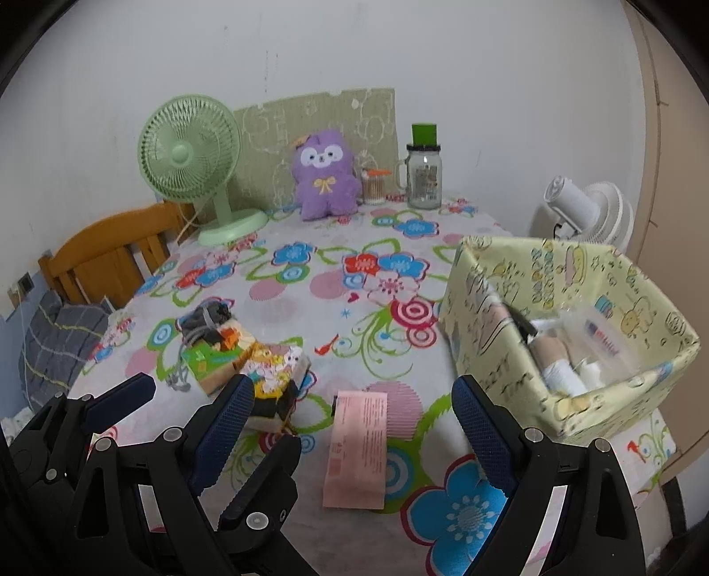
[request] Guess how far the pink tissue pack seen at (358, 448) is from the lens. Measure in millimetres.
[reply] Approximately 170 mm.
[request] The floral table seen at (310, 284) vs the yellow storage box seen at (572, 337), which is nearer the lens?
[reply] The yellow storage box is closest.
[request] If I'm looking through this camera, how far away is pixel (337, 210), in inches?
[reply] It's about 21.5 in away.
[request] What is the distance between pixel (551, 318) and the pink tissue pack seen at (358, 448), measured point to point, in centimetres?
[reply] It's about 23.2 cm.
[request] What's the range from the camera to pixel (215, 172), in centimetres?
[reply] That's 42.1 cm.
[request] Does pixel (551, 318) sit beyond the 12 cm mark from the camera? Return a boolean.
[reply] True
